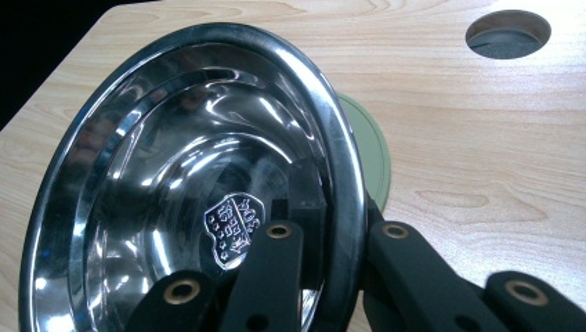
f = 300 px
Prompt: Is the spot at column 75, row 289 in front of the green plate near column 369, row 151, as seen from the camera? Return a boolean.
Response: True

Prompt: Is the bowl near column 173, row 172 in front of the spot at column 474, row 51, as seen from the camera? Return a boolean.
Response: True

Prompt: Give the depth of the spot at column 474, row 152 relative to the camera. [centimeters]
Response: 17.6 cm

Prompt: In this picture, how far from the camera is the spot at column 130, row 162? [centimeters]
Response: 17.3 cm

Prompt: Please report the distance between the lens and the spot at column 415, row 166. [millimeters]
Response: 184 mm

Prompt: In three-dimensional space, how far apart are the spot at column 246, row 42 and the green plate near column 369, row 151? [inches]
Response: 4.5 in

